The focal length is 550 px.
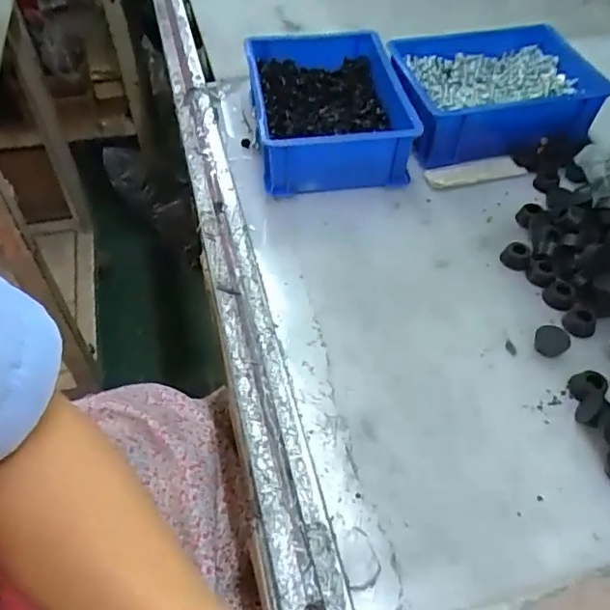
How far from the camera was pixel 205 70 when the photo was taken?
0.65 metres

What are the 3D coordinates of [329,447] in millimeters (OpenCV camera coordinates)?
(17, 96, 374)

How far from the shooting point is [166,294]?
1409 millimetres

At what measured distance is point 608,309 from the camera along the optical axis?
1.425 ft

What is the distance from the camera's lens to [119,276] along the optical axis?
142.1 centimetres

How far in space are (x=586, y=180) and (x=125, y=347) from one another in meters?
1.14

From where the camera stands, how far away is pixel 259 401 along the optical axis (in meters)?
0.39

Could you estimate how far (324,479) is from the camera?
14.14 inches

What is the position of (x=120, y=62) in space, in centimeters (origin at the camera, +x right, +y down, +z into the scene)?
(-39.4, -51.7, 117.6)

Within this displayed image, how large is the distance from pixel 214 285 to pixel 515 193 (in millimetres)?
309

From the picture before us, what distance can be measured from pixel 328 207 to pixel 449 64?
23.7 centimetres

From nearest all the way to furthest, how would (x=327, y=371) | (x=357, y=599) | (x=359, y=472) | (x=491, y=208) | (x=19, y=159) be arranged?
(x=357, y=599), (x=359, y=472), (x=327, y=371), (x=491, y=208), (x=19, y=159)

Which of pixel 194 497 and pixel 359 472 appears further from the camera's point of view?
pixel 194 497

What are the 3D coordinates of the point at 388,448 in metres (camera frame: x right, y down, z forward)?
(0.056, 0.097, 0.372)

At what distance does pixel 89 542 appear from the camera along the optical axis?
0.24 m

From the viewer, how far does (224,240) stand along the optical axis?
0.49m

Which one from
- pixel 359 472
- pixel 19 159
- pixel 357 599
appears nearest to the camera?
pixel 357 599

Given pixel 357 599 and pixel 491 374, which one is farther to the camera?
pixel 491 374

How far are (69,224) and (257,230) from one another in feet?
3.29

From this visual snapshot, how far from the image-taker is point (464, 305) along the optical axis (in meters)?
0.45

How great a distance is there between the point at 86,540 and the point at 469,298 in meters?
0.34

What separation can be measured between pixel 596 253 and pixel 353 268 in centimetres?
19.4

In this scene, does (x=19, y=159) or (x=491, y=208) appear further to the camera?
(x=19, y=159)
